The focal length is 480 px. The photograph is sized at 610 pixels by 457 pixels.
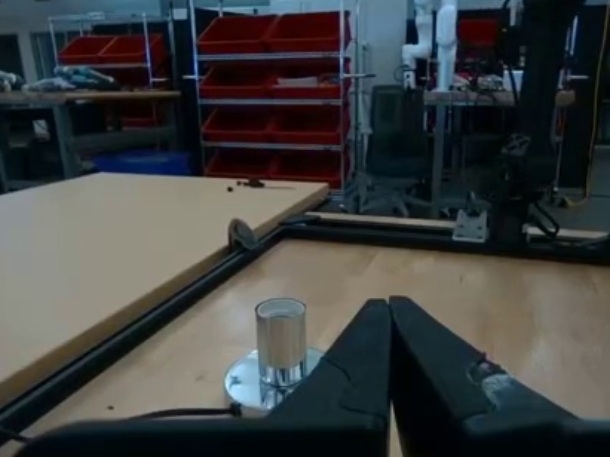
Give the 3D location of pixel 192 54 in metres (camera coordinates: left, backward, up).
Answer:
(0.915, -4.063, 1.433)

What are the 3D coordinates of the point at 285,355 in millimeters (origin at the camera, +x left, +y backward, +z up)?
(14, -382, -101)

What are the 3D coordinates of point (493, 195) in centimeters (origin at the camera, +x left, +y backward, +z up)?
(-28.6, -70.7, 5.1)

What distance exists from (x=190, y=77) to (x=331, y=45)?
1.174 meters

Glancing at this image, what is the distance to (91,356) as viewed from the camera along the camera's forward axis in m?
0.440

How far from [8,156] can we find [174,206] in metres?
3.016

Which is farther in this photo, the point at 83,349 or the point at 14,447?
the point at 83,349

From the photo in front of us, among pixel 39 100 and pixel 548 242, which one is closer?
pixel 548 242

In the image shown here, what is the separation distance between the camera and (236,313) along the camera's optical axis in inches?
21.57

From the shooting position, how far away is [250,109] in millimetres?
3805

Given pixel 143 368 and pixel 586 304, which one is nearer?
pixel 143 368

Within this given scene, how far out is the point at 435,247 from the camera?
2.418ft

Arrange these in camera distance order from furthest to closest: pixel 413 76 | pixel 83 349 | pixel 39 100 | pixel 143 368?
pixel 39 100, pixel 413 76, pixel 83 349, pixel 143 368

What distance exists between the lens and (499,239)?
0.716 meters

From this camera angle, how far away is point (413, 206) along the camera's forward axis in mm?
3762

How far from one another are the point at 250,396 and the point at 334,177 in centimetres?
340.2

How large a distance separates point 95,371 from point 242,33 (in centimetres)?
359.4

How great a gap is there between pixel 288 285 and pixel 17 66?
6.028 m

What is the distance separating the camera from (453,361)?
2.84 inches

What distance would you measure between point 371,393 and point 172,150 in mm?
4312

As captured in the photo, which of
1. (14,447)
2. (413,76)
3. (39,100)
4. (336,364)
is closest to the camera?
(336,364)

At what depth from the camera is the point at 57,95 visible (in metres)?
3.367

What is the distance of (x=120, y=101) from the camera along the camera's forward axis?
412.6 centimetres
